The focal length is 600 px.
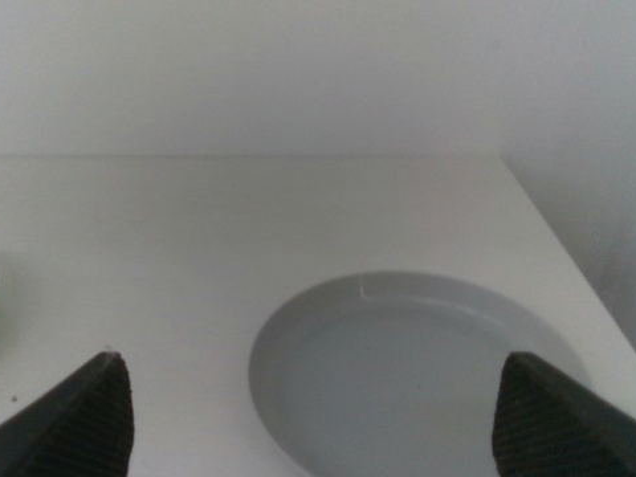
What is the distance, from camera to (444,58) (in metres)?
0.59

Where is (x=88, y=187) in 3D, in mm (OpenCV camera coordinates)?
(-220, -49, 559)

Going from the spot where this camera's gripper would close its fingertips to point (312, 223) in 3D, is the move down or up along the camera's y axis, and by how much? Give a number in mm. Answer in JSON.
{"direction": "up", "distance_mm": 46}

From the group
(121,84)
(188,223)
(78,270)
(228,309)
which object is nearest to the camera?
(228,309)

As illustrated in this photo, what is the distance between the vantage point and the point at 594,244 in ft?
2.30

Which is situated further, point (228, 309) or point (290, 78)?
point (290, 78)

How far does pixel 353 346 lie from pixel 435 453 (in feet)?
0.28

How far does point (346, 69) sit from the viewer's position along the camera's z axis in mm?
587

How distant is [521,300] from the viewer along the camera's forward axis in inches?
16.73

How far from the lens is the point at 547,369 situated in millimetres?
110

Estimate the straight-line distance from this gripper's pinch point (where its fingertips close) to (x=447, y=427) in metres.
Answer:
0.22

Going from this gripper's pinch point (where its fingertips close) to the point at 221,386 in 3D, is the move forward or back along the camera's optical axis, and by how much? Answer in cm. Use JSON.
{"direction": "forward", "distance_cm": 22.1}

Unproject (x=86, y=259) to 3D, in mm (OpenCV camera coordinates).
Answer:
(-178, 16, 450)

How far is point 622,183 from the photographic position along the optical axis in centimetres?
66.3

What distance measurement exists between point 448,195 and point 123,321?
319 millimetres

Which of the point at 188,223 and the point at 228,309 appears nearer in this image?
the point at 228,309

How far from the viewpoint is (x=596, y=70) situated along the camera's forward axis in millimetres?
602

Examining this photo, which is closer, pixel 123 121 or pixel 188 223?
pixel 188 223

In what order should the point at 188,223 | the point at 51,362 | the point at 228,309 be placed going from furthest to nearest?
the point at 188,223
the point at 228,309
the point at 51,362

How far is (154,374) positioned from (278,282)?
120mm

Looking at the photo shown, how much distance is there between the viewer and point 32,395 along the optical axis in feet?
1.07

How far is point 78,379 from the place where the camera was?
0.10 meters

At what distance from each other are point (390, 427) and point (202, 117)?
393 millimetres

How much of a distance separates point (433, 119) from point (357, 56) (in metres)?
0.10

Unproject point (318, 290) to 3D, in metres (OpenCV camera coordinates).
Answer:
(0.000, 0.035, 0.397)

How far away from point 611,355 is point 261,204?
0.978 ft

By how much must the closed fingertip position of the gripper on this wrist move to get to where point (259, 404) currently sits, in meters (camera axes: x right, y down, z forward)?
(-0.030, 0.055, 0.196)
